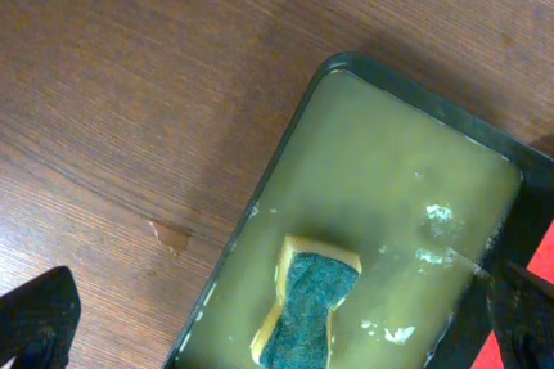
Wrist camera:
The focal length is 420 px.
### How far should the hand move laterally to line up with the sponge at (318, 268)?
Right 0.022 meters

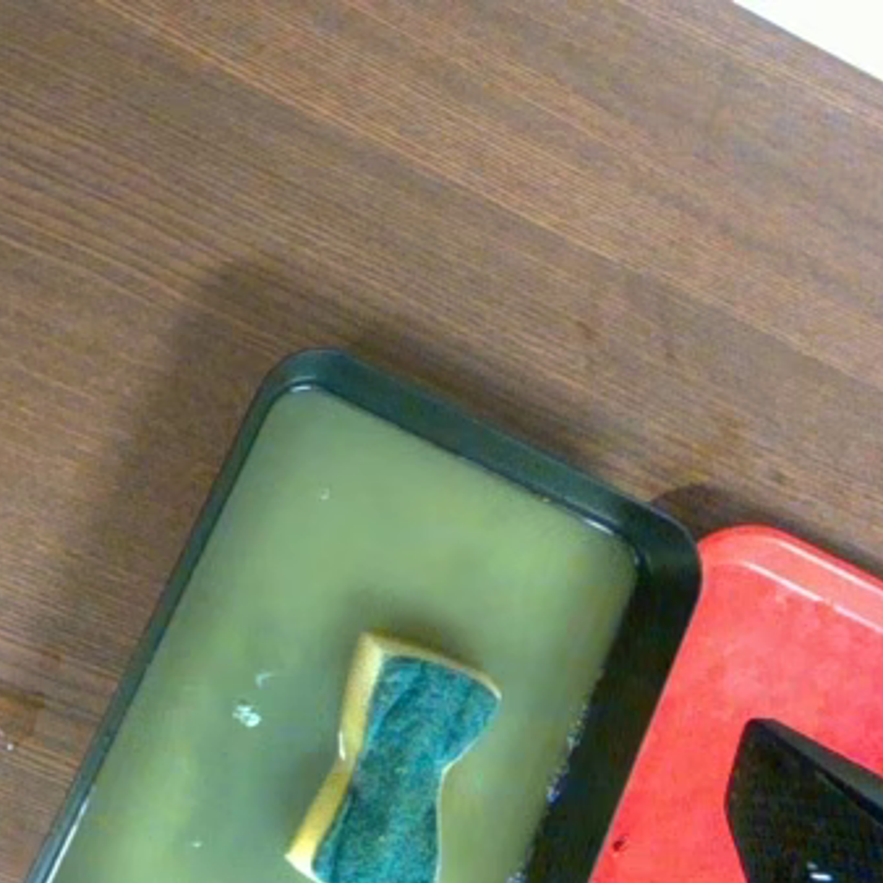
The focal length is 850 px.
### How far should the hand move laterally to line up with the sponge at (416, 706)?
Right 0.037 meters

